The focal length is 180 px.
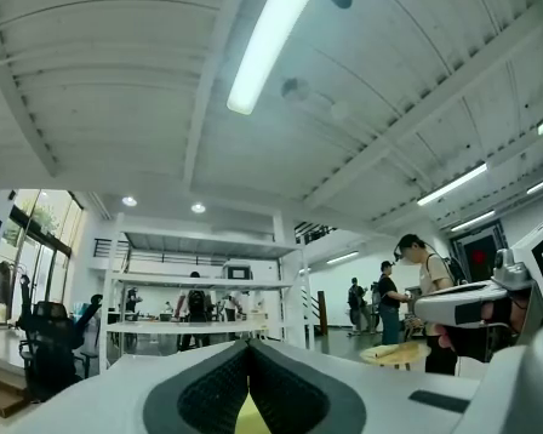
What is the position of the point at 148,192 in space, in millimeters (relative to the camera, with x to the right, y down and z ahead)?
(-1576, -378, 2093)

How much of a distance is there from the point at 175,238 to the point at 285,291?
1.543m

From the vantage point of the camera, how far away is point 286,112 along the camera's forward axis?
1734 millimetres

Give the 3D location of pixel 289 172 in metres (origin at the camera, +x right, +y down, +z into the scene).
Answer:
(0.244, -0.606, 2.552)

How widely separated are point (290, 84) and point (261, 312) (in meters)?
4.710

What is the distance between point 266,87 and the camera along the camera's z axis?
4.897 feet

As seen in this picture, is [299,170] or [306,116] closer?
[306,116]

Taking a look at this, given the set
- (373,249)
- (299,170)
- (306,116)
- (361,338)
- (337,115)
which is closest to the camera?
(337,115)

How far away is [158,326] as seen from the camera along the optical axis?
1.111 metres

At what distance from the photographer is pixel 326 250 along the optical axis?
507.6 cm

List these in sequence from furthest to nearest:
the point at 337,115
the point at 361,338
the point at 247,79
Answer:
the point at 361,338 → the point at 337,115 → the point at 247,79

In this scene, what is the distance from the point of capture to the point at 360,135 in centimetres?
202.8

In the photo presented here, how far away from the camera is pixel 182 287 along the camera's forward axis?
1778mm

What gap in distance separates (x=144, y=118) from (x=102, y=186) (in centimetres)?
115.6

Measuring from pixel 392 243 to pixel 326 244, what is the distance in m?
1.806

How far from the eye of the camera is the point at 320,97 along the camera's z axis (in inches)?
63.04

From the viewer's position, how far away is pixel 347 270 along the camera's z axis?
5.533 metres

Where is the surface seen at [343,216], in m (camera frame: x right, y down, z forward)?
(1.428, -0.036, 3.635)

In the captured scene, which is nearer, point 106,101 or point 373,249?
point 106,101

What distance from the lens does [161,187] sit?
2.186m

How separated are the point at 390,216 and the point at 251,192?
3018mm

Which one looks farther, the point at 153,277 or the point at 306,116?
the point at 306,116

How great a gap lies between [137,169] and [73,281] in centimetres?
591.9
